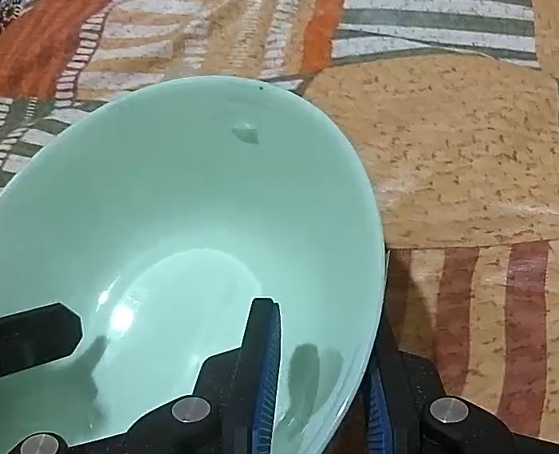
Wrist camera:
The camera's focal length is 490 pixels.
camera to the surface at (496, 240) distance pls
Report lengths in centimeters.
15.4

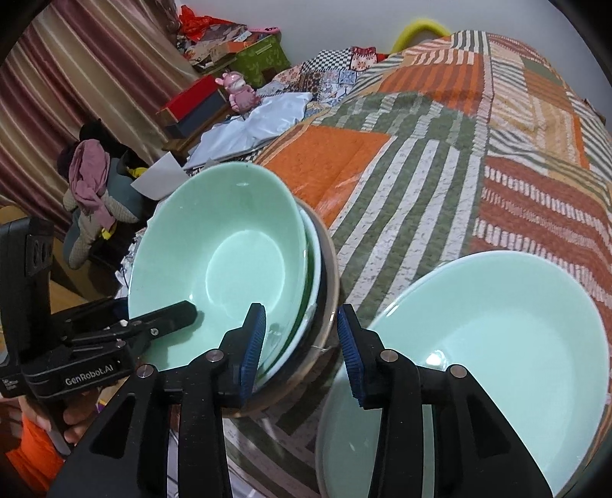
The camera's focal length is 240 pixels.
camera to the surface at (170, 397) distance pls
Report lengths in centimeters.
6.3

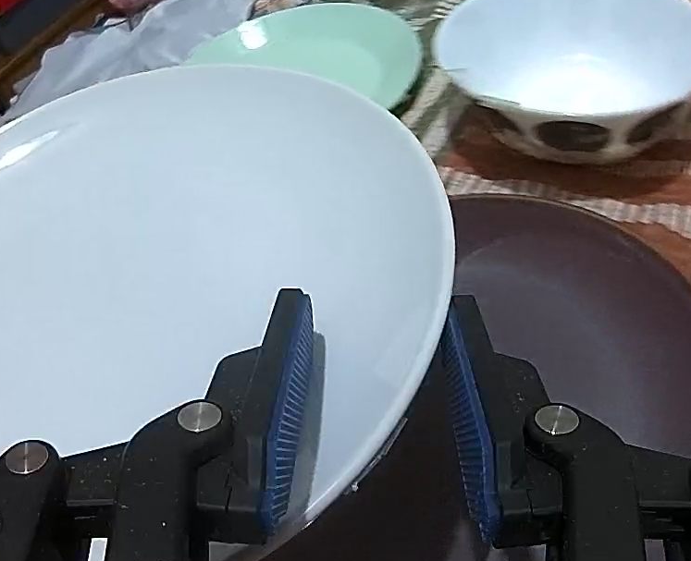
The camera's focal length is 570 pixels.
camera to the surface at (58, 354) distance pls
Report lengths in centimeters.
15.2

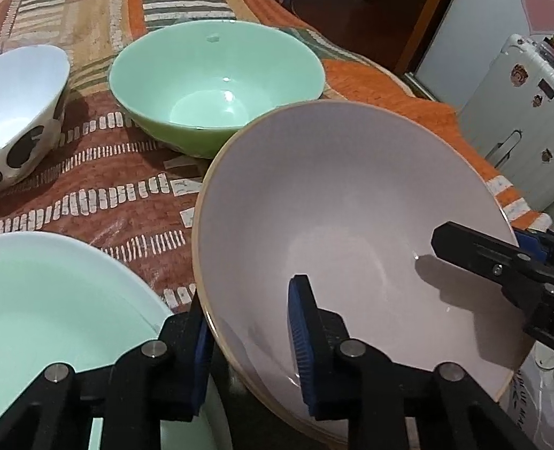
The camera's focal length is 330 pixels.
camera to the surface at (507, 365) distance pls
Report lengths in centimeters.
11.1

